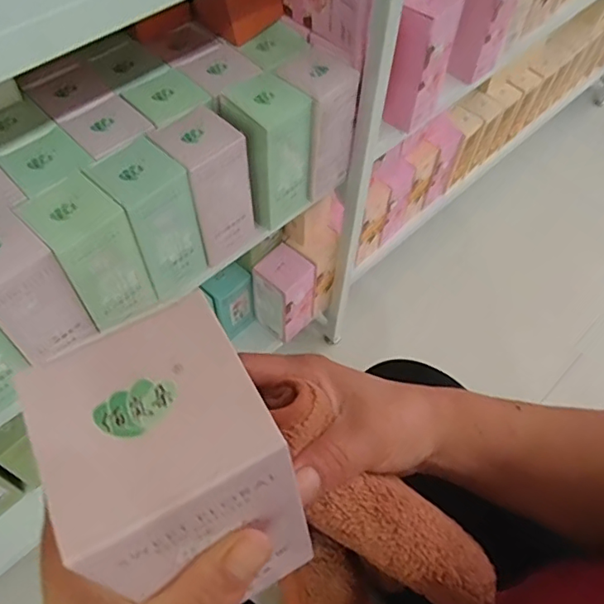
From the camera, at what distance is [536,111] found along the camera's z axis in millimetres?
1117

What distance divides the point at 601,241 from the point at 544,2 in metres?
0.646

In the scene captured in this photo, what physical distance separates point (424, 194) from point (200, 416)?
0.875m

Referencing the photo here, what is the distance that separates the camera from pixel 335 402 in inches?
10.73

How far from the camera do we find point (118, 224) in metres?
0.450

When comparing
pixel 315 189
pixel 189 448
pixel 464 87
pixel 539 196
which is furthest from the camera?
pixel 539 196

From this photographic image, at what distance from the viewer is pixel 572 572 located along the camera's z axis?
271 mm

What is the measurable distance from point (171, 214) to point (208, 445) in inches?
14.34

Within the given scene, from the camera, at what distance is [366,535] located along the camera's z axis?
247 millimetres

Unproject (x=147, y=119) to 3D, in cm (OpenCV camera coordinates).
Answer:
(-13.9, -16.4, 49.9)

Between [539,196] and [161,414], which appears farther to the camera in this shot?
[539,196]

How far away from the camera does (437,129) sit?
2.961 feet

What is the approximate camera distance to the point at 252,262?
761mm

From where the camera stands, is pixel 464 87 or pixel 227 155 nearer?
pixel 227 155

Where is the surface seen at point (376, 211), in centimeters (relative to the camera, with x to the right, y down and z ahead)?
(11.5, -14.1, 86.4)

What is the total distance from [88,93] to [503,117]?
0.757 metres

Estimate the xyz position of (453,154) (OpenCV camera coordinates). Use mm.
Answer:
(258, -252, 946)

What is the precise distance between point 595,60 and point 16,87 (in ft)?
3.839

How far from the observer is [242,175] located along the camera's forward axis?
52.6 centimetres

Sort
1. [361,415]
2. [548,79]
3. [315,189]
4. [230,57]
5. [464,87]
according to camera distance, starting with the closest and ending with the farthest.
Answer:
[361,415]
[230,57]
[315,189]
[464,87]
[548,79]

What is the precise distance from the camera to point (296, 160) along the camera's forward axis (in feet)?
1.836

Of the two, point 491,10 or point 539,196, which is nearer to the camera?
point 491,10

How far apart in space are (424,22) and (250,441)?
0.565 m
